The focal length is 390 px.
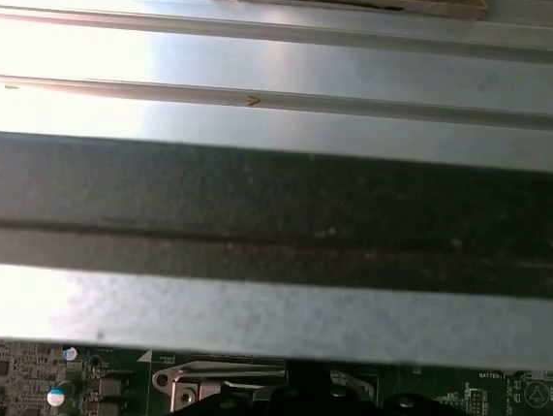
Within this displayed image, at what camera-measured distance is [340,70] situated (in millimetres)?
218

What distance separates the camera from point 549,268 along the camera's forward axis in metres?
0.035

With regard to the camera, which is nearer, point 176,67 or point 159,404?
point 159,404

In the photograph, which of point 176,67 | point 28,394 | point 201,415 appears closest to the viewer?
point 201,415

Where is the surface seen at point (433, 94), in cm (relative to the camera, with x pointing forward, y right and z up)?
(21.8, 8.9, 6.4)

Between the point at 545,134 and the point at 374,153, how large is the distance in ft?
0.328

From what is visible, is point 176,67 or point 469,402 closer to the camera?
point 469,402

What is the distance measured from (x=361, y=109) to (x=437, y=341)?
0.196m

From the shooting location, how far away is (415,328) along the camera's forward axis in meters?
0.035

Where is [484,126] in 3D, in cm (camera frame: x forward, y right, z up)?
(21.6, 11.8, 4.6)

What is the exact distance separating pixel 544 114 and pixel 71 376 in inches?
11.20

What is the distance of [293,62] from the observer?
218mm

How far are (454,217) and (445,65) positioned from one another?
0.218 metres

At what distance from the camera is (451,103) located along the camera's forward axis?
0.713ft

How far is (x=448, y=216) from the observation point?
0.034 metres

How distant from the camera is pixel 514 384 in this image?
0.179 metres

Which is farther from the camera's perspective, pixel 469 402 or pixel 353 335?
pixel 469 402

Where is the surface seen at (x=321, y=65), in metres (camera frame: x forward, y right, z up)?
(0.218, 0.025, 0.080)

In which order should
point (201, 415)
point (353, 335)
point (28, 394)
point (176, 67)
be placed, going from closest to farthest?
1. point (353, 335)
2. point (201, 415)
3. point (28, 394)
4. point (176, 67)

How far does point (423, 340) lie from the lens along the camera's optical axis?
0.035 metres

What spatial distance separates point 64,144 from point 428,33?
0.235 meters

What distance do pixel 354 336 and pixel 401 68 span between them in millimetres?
215

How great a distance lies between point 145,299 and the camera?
3.4 centimetres
